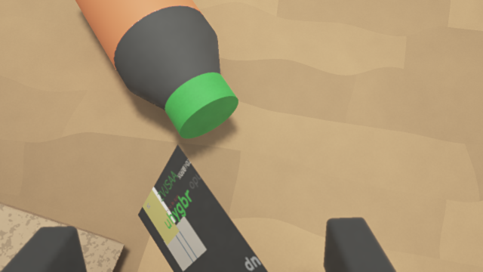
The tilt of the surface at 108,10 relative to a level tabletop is 37 degrees.
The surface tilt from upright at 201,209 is 31 degrees.
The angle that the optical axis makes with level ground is 70 degrees.
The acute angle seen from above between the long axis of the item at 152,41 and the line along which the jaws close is 59 degrees.
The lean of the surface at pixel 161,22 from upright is 88 degrees.
